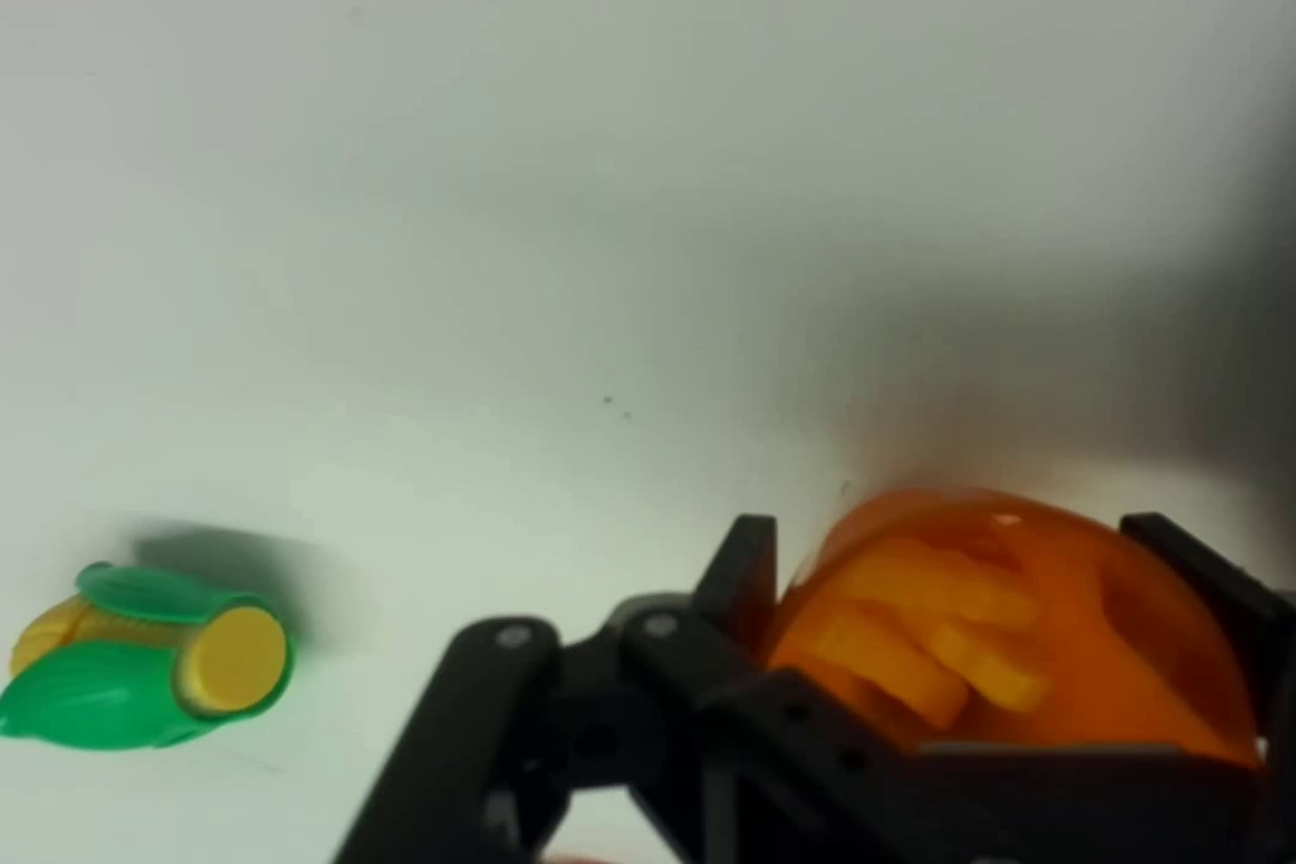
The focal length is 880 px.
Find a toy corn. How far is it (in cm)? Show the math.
Position in the image: (144, 654)
Endpoints: (141, 747), (158, 569)
Size in pixels = √((158 − 141)² + (747 − 569)²) = 179 px
Real size ≈ 4.3 cm
Distance from the camera = focal length × real size ÷ size in pixels = 880 × 4.3 ÷ 179 = 21.1 cm
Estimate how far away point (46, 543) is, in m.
0.256
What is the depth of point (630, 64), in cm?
19.1
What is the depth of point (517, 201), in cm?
20.4
